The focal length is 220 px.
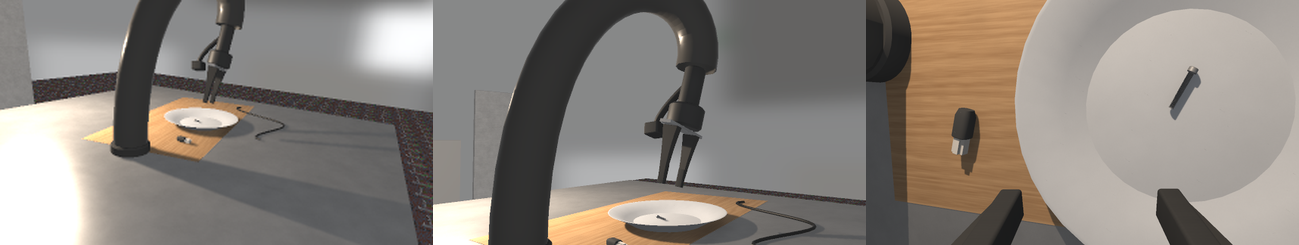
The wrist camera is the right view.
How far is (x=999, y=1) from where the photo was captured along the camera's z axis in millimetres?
182

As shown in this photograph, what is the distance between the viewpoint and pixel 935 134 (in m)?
0.212

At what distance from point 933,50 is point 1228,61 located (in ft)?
0.790

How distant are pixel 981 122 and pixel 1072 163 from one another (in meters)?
0.094

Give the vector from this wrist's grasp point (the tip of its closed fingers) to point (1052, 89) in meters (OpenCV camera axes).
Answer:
(-0.025, -0.058, 0.071)

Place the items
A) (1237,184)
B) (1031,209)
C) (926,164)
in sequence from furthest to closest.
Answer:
(926,164) → (1031,209) → (1237,184)

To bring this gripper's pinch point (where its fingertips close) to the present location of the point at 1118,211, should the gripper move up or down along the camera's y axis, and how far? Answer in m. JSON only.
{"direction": "down", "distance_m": 0.032}

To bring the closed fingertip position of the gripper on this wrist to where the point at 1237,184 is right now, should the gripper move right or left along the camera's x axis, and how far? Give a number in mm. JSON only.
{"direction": "right", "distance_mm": 101}

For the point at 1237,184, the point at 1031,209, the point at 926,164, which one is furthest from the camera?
the point at 926,164

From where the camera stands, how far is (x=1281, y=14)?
13.0cm

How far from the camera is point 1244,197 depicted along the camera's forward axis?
5.75 inches

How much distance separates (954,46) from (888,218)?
0.202 meters

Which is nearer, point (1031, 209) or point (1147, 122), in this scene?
point (1147, 122)

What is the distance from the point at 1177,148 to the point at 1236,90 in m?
0.053

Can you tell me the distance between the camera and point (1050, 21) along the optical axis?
0.498ft

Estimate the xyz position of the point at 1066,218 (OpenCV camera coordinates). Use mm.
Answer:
(-12, 71, 161)

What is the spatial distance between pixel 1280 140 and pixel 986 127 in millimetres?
220

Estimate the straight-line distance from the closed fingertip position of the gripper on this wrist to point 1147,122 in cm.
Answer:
8.6

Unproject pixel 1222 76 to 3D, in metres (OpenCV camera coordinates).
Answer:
(0.092, -0.030, 0.144)

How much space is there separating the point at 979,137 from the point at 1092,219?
12.2 cm

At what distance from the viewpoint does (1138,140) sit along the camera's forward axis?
0.530ft

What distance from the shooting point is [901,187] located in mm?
229

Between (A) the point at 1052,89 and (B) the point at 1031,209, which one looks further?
(B) the point at 1031,209

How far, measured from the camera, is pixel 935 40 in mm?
201

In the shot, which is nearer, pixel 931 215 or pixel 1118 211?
pixel 1118 211

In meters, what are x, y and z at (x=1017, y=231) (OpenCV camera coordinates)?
(-0.059, 0.099, 0.200)

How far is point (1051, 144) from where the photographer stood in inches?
6.56
